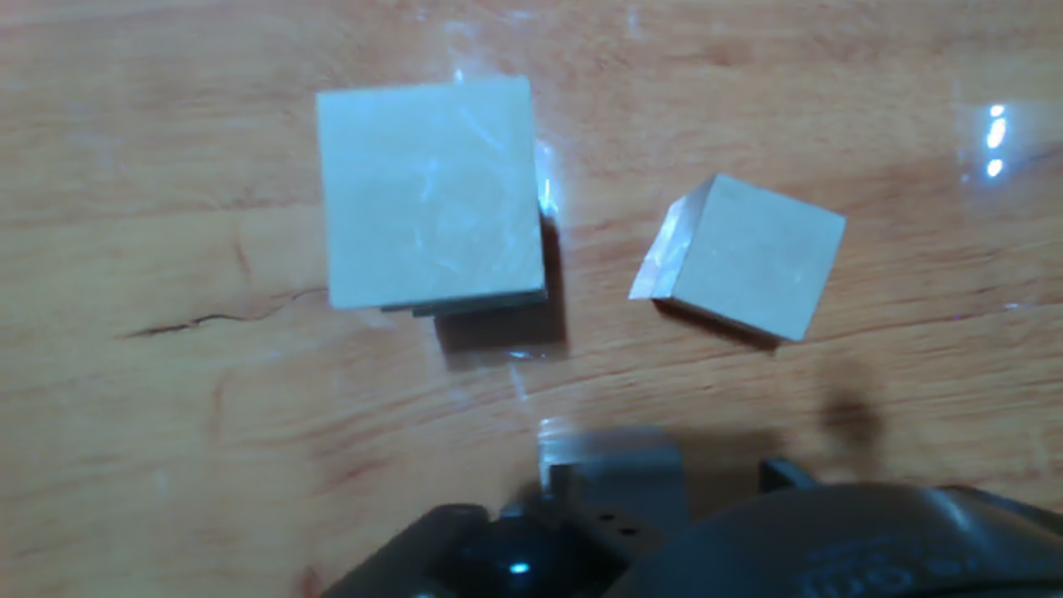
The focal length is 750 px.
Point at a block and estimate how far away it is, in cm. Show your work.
Location: (426, 143)
Edges: (326, 205), (535, 190)
Apparent size = √((535 - 326)² + (205 - 190)²) = 210 px
True size ≈ 5.6 cm
Depth = focal length × true size / apparent size = 750 × 5.6 / 210 = 20.0 cm
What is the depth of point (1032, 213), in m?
0.381
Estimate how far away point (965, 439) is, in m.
0.380
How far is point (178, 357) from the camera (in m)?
0.377
